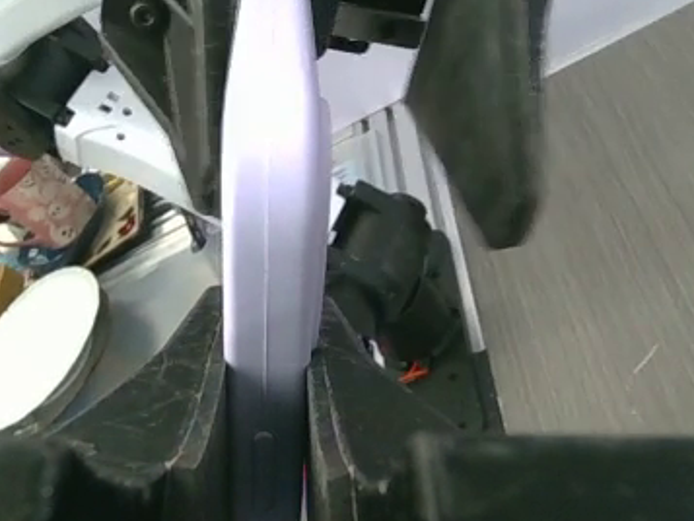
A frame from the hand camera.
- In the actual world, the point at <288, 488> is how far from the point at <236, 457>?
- 0.4 inches
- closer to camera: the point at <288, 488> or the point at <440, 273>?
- The point at <288, 488>
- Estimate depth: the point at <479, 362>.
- 22.5 inches
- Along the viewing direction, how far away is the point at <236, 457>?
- 4.3 inches
